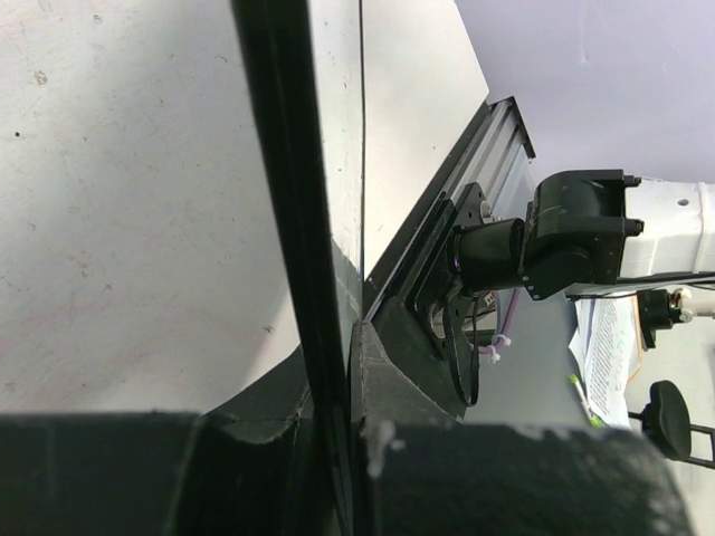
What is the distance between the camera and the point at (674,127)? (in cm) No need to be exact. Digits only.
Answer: 58
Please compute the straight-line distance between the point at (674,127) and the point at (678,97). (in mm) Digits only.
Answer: 39
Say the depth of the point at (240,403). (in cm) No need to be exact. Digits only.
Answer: 8
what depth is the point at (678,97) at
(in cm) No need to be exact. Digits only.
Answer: 56
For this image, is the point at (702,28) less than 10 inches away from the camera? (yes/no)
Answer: no
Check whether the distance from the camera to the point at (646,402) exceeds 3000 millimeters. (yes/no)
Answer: no
